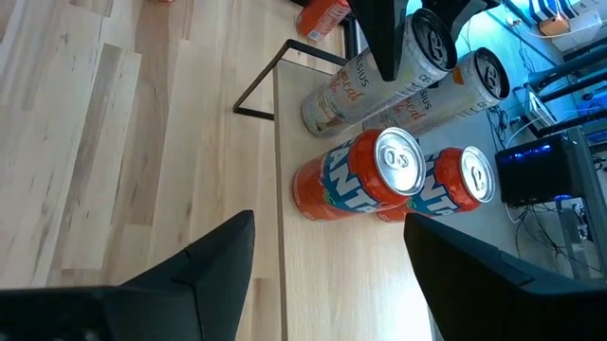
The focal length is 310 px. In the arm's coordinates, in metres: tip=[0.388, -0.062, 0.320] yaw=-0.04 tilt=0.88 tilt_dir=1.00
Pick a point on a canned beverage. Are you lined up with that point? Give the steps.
Canned beverage: pixel (361, 179)
Where the gripper would land if lowered straight down: (174, 266)
Error right in the picture ≈ 0.080 m
Error up in the picture ≈ 0.053 m
Picture right, in the arm's axes = (cos(yaw), sin(yaw)) = (cos(-0.04), sin(-0.04)) = (0.999, -0.040)
Picture up, in the arm's axes = (-sin(yaw), cos(yaw)) = (0.040, 0.999)
Move = error right × picture right + error up × picture up = 0.080 × (0.999, -0.040) + 0.053 × (0.040, 0.999) = (0.082, 0.050) m
Target = tip + move = (0.388, -0.062) + (0.082, 0.050) = (0.470, -0.012) m
Distance to move = √(0.082² + 0.050²) = 0.096 m
Lined up (within 0.02 m)? 0.096 ≥ 0.02, so no
